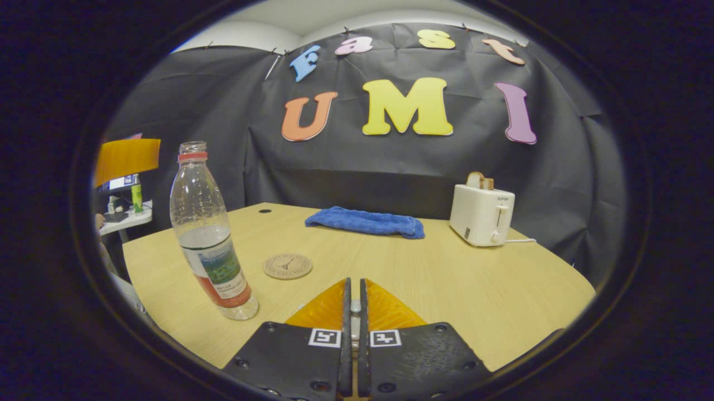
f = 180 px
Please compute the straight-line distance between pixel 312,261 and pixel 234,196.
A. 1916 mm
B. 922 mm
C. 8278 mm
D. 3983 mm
B
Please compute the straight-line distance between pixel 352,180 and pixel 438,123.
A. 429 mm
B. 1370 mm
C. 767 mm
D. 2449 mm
A
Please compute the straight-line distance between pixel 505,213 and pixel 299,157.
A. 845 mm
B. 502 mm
A
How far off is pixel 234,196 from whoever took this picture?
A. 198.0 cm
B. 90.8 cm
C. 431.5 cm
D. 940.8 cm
B
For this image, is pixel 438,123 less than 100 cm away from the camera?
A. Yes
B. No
A
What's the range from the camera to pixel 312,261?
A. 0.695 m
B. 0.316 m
B
